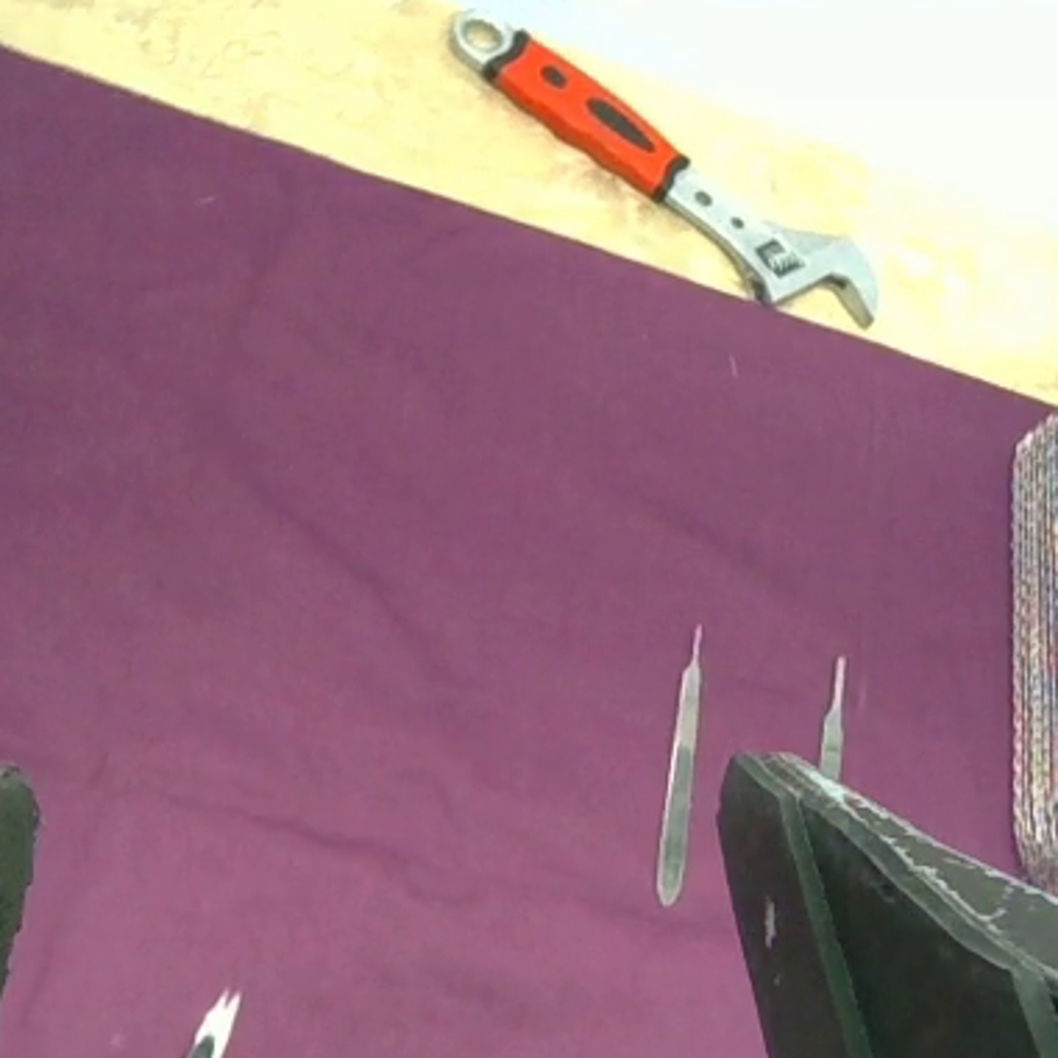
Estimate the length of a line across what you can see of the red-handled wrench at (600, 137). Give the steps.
True size ≈ 25.1 cm
Endpoints: (452, 42), (873, 314)
Size in the image = √((873 − 452)² + (314 − 42)²) = 501 px
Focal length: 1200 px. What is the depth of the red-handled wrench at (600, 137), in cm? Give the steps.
Distance from the camera = focal length × true size / size in the image = 1200 × 25.1 / 501 = 60.1 cm
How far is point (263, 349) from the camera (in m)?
0.513
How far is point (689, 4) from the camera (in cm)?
59.7
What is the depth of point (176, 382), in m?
0.497
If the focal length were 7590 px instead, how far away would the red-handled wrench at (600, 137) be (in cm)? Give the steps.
Distance from the camera = focal length × true size / size in the image = 7590 × 25.1 / 501 = 380.3 cm
